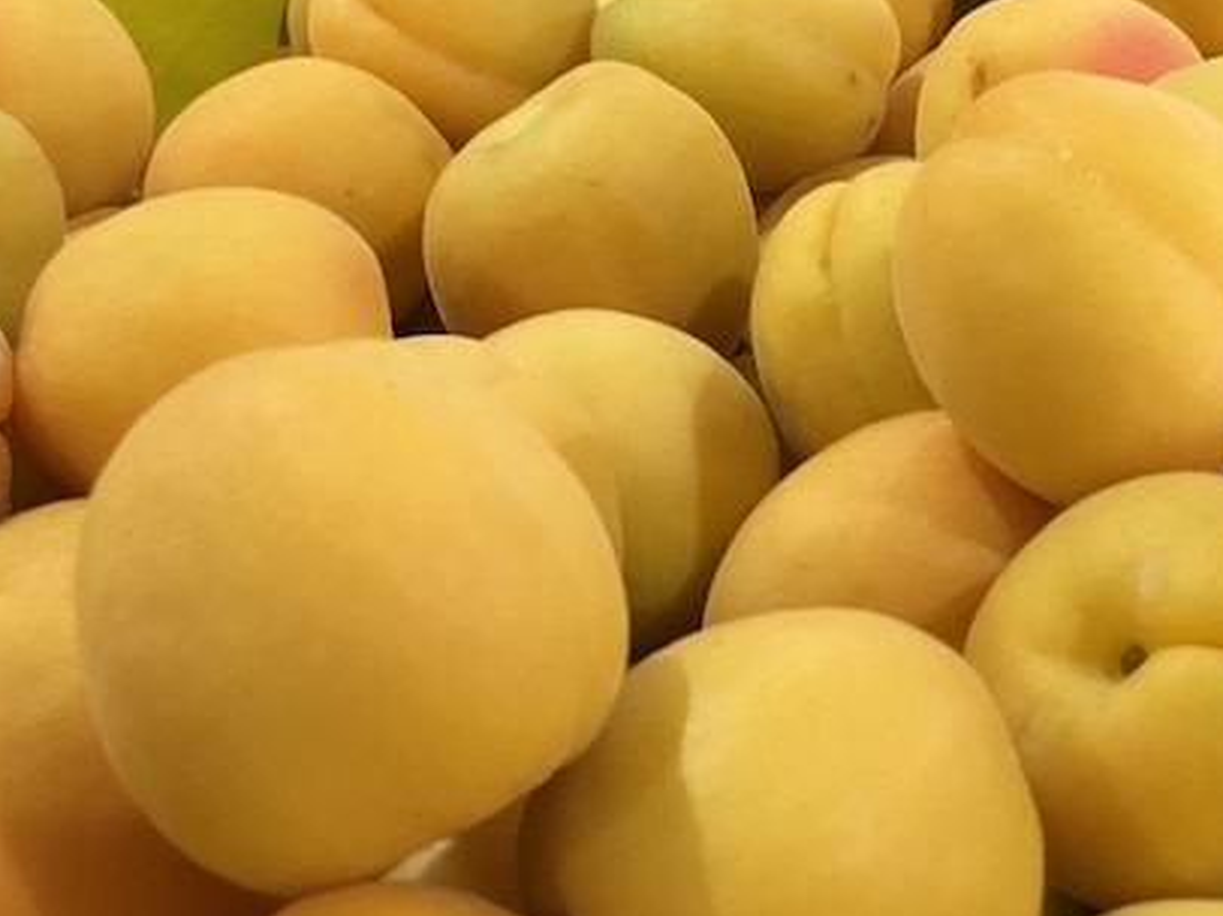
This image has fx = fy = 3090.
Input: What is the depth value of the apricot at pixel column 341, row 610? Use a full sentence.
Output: In this image, the depth of the apricot at pixel column 341, row 610 is roughly 28.3 cm.
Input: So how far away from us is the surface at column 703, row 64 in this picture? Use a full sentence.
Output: Relative to the camera, the surface at column 703, row 64 sits at a depth of 37.2 cm.
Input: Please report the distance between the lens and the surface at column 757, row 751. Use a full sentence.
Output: From the lens, the surface at column 757, row 751 is about 28.9 cm away.
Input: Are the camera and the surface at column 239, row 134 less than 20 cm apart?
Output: no
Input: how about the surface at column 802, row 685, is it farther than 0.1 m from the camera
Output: yes
